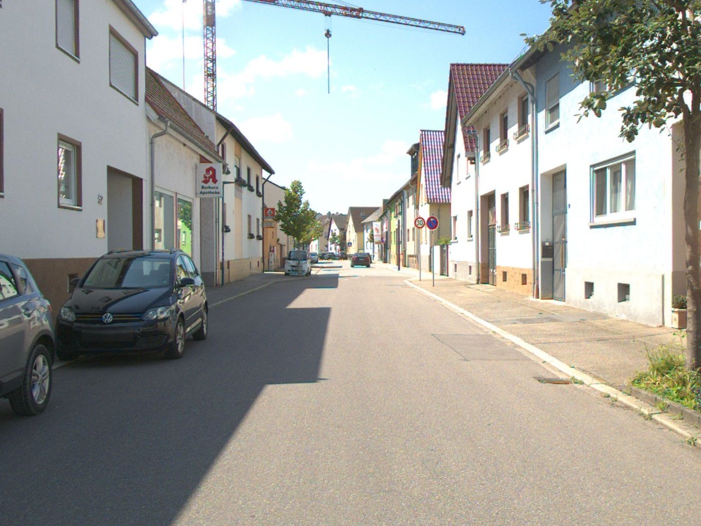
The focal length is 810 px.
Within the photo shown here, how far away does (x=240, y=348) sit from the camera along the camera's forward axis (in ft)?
43.9

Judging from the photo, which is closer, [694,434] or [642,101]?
[694,434]

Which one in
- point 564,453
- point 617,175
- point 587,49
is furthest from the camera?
point 617,175

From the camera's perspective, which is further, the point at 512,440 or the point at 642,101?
the point at 642,101

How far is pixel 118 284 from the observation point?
13932 mm

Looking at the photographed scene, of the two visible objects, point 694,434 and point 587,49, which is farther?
point 587,49

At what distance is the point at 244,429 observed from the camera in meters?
7.19

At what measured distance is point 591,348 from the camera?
12519mm

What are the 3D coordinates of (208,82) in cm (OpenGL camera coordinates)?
(-1332, 1620, -7723)

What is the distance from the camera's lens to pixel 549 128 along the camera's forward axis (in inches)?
890

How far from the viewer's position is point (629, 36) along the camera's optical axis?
7.82 m

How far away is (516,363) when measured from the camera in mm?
11385

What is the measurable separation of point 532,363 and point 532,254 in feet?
46.2

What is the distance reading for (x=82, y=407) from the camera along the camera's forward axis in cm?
859

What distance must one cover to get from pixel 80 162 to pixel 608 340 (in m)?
11.4

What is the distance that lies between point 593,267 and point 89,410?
13447mm

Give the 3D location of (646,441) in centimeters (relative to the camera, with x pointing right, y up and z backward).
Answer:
(244, -140, -657)

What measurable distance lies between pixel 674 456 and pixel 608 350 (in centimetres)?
622

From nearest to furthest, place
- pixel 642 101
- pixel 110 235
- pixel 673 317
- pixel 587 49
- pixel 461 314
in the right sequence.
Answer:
pixel 587 49 → pixel 642 101 → pixel 673 317 → pixel 461 314 → pixel 110 235

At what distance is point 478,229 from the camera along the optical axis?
34.8m

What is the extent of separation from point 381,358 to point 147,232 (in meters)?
13.5

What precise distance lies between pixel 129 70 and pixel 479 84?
20.5 meters

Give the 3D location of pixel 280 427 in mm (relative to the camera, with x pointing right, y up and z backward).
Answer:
(-614, -1381, -7235)
